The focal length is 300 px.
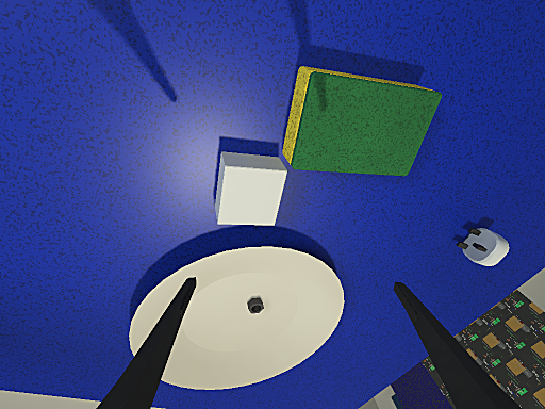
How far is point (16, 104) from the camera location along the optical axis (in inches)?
7.61

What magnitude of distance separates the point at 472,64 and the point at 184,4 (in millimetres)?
236

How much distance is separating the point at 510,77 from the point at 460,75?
0.06m

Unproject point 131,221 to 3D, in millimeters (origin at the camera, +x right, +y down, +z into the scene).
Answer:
(-121, 14, 257)

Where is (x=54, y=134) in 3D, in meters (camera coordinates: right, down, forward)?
(-0.152, -0.049, 0.208)

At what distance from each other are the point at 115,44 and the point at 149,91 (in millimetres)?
32

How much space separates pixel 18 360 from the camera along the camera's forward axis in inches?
12.18

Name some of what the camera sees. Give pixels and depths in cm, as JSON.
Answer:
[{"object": "plug", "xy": [484, 246], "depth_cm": 35.8}, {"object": "nut", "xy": [256, 306], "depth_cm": 34.6}, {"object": "block", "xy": [249, 189], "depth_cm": 23.4}, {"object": "plate", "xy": [228, 324], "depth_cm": 35.3}, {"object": "sponge", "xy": [356, 123], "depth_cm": 22.3}]

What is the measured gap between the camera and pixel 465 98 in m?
0.27

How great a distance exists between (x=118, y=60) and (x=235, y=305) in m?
0.26

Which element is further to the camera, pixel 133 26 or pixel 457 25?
pixel 457 25

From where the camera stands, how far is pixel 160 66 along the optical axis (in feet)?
0.66

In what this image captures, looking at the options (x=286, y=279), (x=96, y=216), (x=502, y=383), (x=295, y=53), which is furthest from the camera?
(x=502, y=383)

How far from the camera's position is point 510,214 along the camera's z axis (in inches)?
14.88

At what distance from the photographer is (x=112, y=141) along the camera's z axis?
0.718ft

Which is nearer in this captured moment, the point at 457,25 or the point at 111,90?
the point at 111,90

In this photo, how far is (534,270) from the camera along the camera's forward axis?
46.7 cm

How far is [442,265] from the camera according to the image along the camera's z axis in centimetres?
40.1
